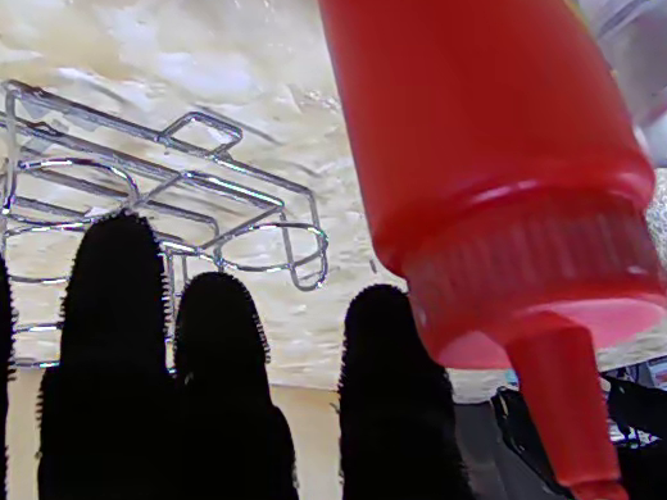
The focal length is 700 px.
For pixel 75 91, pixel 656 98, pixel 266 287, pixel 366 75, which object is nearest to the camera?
pixel 366 75

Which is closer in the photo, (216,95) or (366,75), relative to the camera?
(366,75)

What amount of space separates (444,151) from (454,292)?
21mm

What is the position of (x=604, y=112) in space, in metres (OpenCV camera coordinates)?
(0.040, -0.021, 0.108)

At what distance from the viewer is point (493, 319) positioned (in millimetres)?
98

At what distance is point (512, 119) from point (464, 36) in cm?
1.6

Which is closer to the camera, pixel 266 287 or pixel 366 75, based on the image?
pixel 366 75

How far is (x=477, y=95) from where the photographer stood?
0.106m

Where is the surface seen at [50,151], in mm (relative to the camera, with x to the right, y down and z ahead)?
(-112, -39, 269)

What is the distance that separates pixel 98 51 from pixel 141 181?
0.283ft

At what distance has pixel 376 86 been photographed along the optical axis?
0.376 ft

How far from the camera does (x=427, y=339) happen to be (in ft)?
0.343

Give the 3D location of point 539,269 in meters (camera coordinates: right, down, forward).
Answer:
(0.027, 0.002, 0.097)

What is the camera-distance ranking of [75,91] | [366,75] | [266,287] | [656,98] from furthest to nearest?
[266,287], [75,91], [656,98], [366,75]

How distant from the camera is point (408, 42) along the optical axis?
0.368ft

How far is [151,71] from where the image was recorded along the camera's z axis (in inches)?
9.42

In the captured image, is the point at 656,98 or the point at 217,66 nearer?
the point at 656,98

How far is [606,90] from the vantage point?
111 millimetres

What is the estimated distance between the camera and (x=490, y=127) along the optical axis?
10.4 centimetres

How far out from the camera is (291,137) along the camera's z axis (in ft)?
0.978

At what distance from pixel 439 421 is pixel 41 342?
1.455 feet

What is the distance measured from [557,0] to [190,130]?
0.613 ft

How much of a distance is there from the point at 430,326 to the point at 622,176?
1.39 inches
